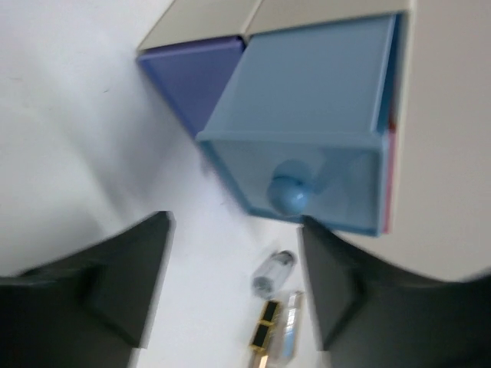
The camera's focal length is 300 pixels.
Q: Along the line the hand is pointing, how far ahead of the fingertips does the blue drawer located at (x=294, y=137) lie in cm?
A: The blue drawer located at (x=294, y=137) lies ahead of the gripper tips, along the gripper axis, by 0.6 centimeters.
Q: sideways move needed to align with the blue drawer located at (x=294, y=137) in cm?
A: The off-center distance of the blue drawer located at (x=294, y=137) from the gripper centerline is 2.5 centimeters to the right.
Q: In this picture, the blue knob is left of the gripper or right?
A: In this image, the blue knob sits on the gripper's right.
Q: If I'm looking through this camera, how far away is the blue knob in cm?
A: Along the camera's viewing axis, the blue knob is 13.2 centimeters out.
